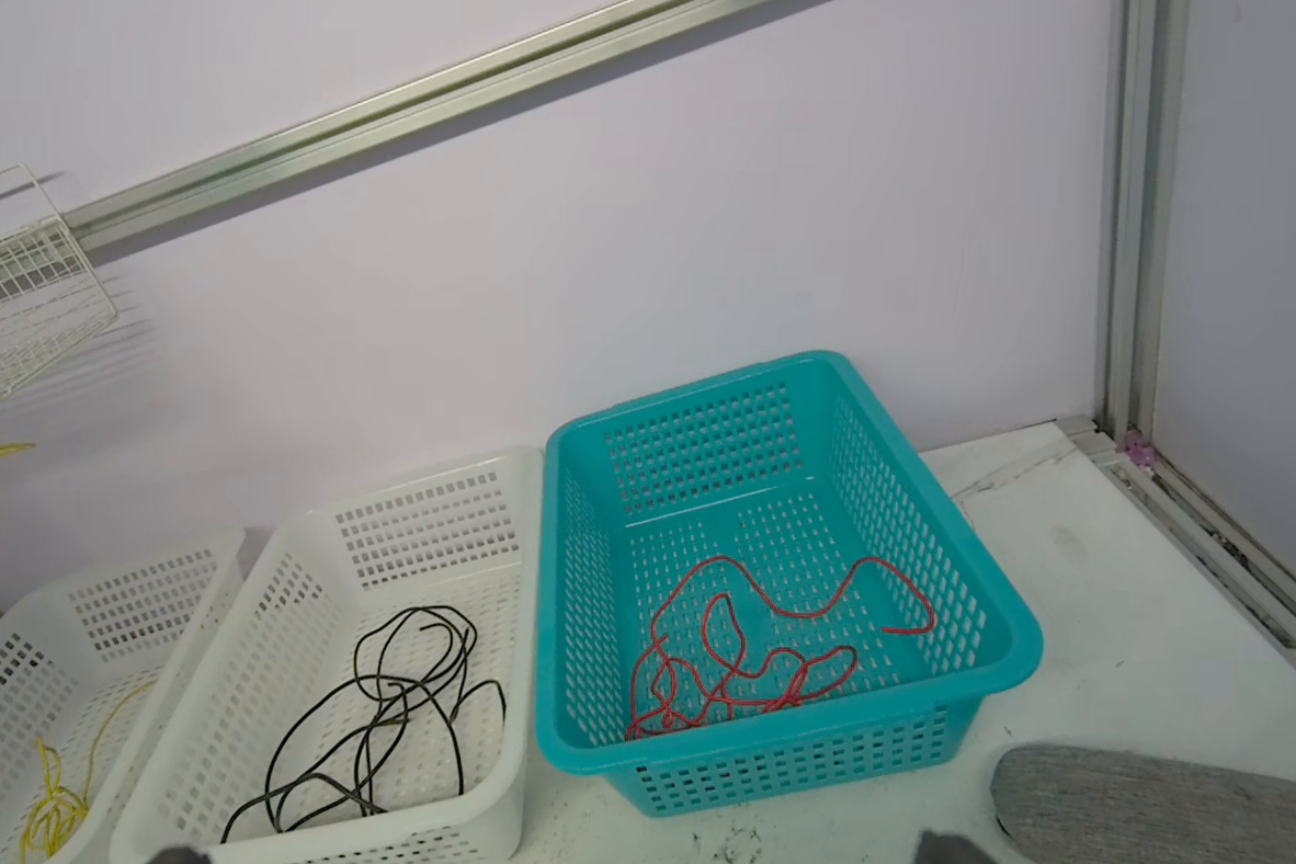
width of the teal basket located at (760, 465)? [centimeters]
Answer: I'd estimate 26.2 cm.
From where this photo was taken, how far away is the white perforated plastic basket located at (117, 616)? [centimeters]
Answer: 76.1 cm or so.
